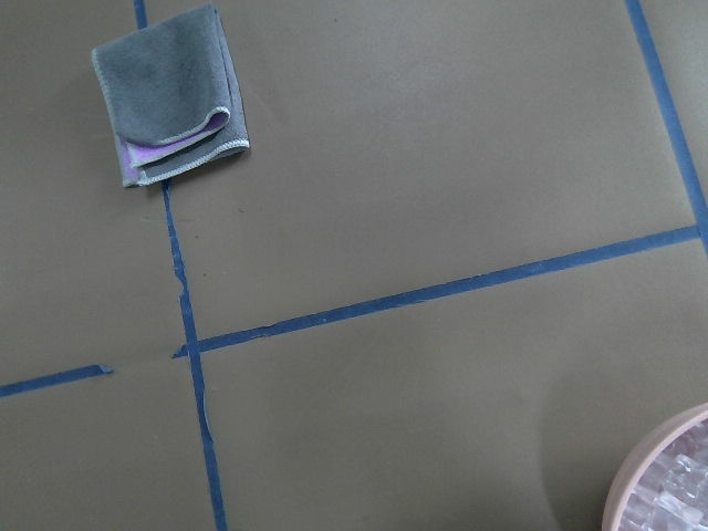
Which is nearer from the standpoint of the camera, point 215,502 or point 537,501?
point 537,501

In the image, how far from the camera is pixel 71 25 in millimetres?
481

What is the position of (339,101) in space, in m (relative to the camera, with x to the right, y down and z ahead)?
(-0.014, -0.135, 0.424)

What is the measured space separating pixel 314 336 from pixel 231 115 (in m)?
0.19

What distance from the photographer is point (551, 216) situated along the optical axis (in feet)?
1.26

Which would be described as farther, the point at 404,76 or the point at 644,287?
the point at 404,76

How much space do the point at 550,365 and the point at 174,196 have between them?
333mm

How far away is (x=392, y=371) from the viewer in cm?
39.2

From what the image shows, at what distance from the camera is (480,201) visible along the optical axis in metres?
0.40

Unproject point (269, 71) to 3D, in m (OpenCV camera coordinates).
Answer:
(-0.074, -0.165, 0.438)

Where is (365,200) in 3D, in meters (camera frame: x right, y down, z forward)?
(0.008, -0.051, 0.411)

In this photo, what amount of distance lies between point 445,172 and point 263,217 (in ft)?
0.50

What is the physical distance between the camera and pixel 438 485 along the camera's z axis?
377 mm

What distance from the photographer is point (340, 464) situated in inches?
15.40

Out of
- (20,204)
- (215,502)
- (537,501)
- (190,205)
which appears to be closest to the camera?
(537,501)

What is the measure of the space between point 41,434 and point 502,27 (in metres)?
0.51

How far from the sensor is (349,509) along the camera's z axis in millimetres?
386

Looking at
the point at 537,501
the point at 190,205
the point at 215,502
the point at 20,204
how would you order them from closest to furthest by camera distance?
the point at 537,501, the point at 215,502, the point at 190,205, the point at 20,204

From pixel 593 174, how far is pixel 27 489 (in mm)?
530

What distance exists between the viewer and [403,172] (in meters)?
0.41

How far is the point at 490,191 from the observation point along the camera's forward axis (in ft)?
1.29

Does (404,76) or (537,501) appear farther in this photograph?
(404,76)

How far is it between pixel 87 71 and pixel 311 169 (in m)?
0.24
